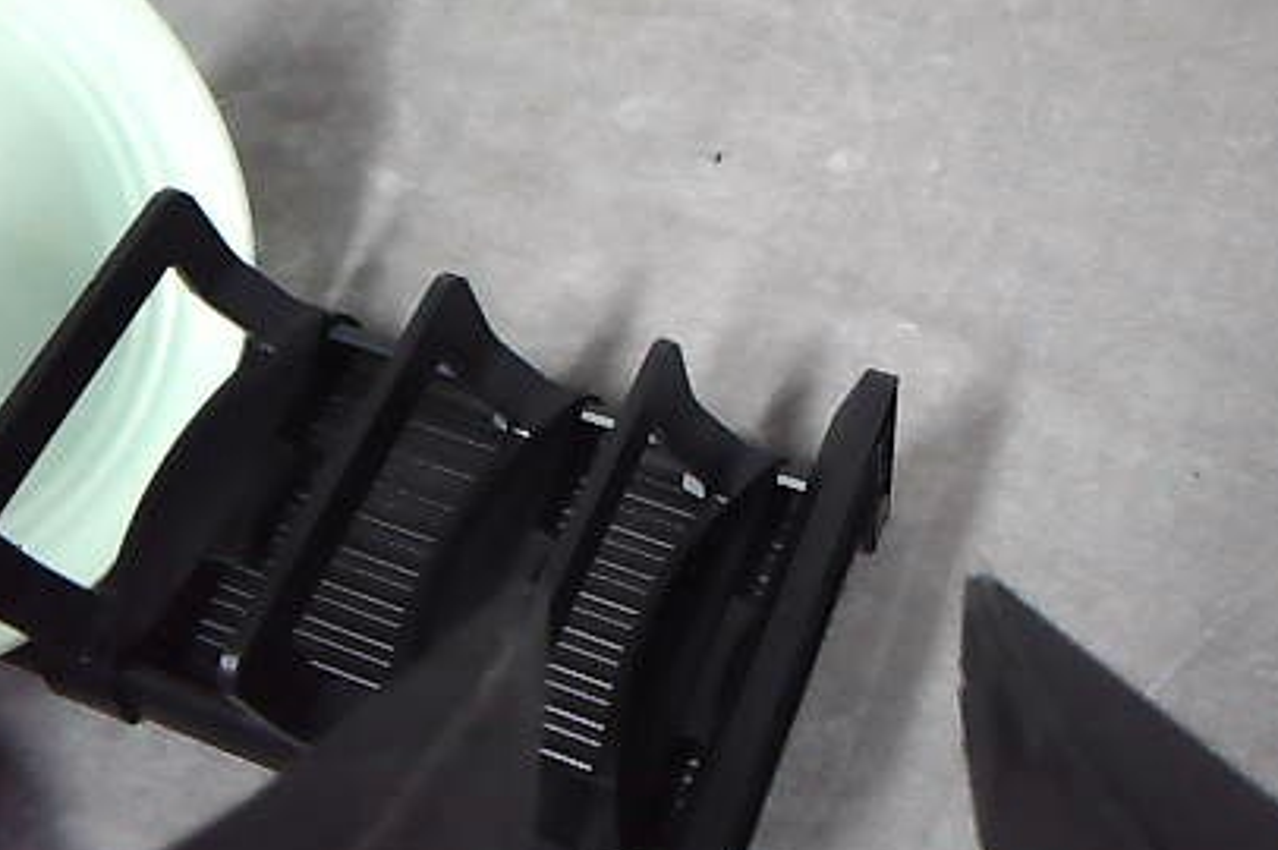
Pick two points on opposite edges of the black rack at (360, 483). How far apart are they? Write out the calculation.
Physical size ≈ 18.9 cm
Opposite edges: (16, 389), (811, 670)
Apparent size = √((811 − 16)² + (670 − 389)²) = 843 px
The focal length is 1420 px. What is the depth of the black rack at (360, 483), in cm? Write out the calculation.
Distance from the camera = focal length × physical size ÷ apparent size = 1420 × 18.9 ÷ 843 = 31.8 cm
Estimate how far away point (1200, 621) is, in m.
0.357
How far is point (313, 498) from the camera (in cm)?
30.9
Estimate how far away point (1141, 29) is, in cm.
45.8
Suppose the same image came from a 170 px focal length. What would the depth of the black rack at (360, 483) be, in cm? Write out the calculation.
Distance from the camera = focal length × physical size ÷ apparent size = 170 × 18.9 ÷ 843 = 3.8 cm
